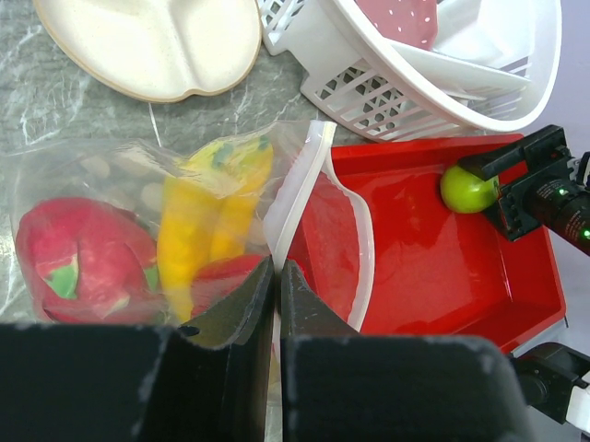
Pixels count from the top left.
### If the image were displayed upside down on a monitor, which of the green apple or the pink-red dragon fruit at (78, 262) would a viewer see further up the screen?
The pink-red dragon fruit.

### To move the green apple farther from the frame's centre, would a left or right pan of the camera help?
Left.

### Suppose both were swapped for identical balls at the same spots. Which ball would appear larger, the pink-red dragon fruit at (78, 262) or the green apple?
The pink-red dragon fruit.

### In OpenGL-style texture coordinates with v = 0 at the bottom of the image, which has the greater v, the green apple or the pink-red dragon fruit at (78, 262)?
The green apple.

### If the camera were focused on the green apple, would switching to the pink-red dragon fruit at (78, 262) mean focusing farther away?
No.

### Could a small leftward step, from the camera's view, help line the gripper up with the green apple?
No.

